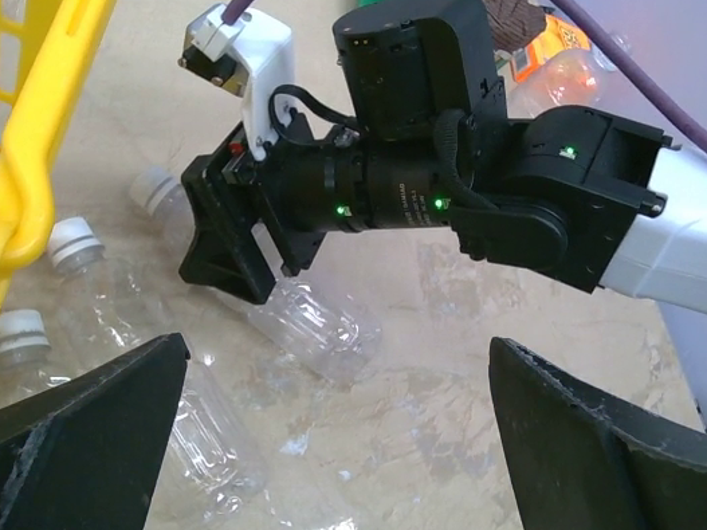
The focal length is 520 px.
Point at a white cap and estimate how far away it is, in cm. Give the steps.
Pixel: (70, 238)
Endpoints: (63, 220), (76, 252)
Apparent size = √((76 − 63)² + (252 − 220)²) = 35 px
Actual size ≈ 2.2 cm
Depth = focal length × actual size ÷ apparent size = 520 × 2.2 ÷ 35 = 32.7 cm
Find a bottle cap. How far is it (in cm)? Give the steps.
Pixel: (20, 329)
Endpoints: (11, 312), (17, 348)
Apparent size = √((17 − 11)² + (348 − 312)²) = 36 px
Actual size ≈ 2.1 cm
Depth = focal length × actual size ÷ apparent size = 520 × 2.1 ÷ 36 = 30.3 cm
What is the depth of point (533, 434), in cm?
11.2
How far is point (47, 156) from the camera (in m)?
0.150
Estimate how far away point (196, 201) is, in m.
0.296
